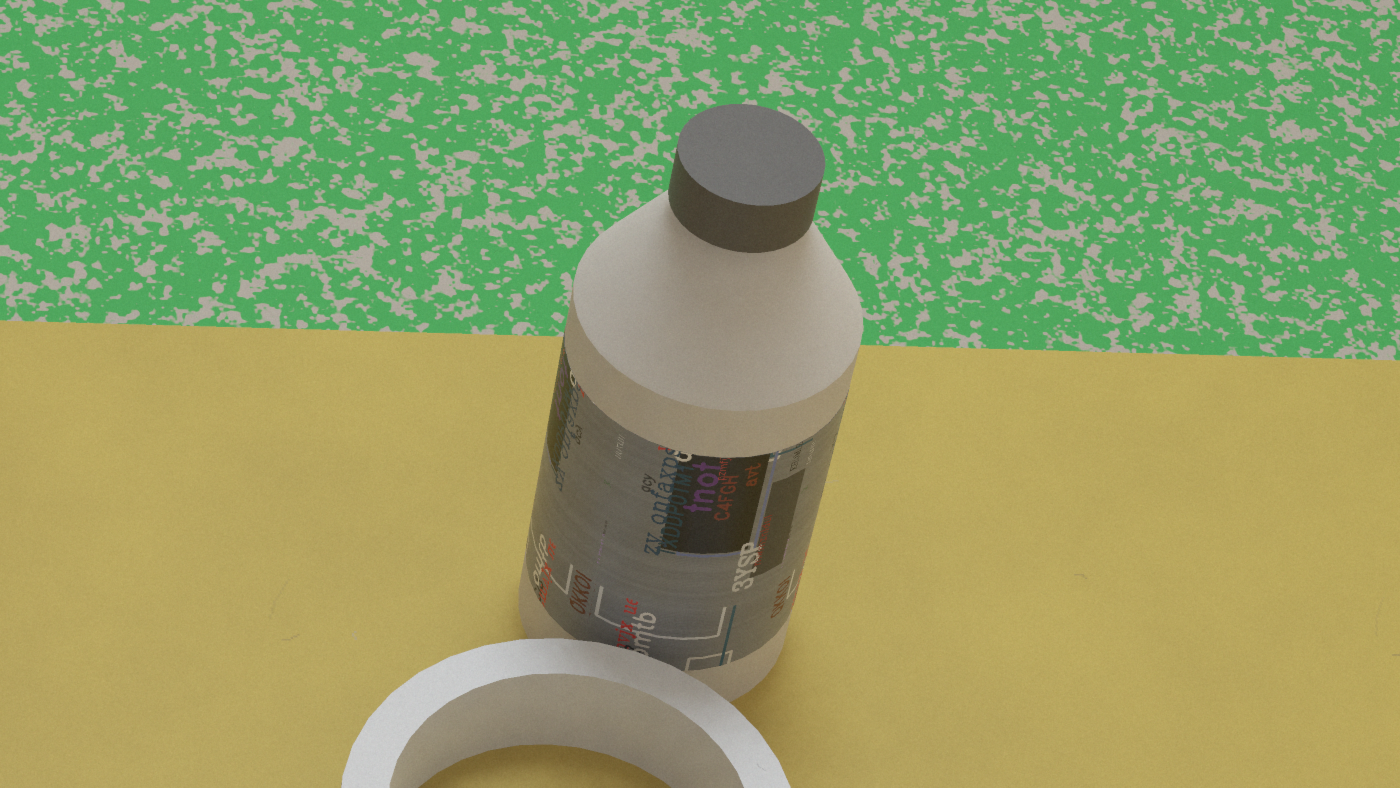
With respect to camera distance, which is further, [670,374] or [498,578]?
[498,578]

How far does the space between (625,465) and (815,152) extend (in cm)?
7.8

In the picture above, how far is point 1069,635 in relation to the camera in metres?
0.889

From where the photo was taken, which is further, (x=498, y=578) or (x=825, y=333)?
(x=498, y=578)

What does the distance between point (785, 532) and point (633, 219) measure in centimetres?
7.7

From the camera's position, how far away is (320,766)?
2.721 ft

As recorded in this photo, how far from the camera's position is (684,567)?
81.9cm

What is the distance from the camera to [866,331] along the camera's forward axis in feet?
7.056

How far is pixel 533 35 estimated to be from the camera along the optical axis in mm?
2283

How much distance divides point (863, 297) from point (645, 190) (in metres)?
0.141

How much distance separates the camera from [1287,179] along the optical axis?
2295 millimetres

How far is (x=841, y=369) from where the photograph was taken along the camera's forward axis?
0.797 meters

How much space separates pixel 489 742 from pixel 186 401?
0.120 meters

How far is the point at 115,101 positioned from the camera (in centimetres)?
218.8

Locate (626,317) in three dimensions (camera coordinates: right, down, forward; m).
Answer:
(-0.015, -0.016, 0.788)

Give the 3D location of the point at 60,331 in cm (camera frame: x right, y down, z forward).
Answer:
(-14.9, -1.5, 90.7)

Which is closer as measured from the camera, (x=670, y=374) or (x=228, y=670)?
(x=670, y=374)

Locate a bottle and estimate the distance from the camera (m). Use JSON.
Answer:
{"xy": [696, 410], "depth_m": 0.786}
